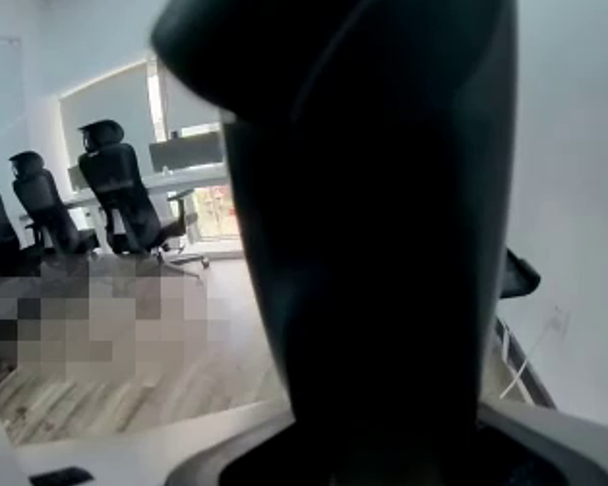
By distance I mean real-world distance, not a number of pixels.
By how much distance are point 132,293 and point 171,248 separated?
17.25 inches

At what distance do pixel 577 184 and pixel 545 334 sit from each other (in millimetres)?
519

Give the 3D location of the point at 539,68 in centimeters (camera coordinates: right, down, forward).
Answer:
(66.3, -55.1, 61.4)

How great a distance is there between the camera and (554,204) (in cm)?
62.9

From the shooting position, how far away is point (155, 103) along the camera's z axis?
2.419 m

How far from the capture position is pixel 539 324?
0.753 m

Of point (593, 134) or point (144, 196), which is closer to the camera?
point (593, 134)

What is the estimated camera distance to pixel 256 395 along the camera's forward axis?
1.108m

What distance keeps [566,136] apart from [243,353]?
1533 millimetres

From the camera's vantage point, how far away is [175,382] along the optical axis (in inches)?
49.10

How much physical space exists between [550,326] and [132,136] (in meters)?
3.263

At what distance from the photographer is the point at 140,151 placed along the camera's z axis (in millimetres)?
2590

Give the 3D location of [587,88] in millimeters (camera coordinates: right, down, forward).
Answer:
(619, -383, 421)

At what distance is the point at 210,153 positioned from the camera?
2272 millimetres

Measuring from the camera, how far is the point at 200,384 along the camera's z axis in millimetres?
1218

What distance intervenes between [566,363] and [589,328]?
179 millimetres

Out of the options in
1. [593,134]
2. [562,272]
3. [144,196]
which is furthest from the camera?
[144,196]

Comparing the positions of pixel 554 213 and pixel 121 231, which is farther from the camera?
pixel 121 231

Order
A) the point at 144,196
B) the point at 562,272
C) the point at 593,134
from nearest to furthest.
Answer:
1. the point at 593,134
2. the point at 562,272
3. the point at 144,196

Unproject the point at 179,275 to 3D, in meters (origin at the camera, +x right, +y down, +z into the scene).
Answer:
(-0.969, 0.242, 2.270)

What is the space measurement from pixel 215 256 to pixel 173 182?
91.6 centimetres

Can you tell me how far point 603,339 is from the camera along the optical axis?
16.52 inches

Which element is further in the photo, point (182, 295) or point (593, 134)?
point (182, 295)
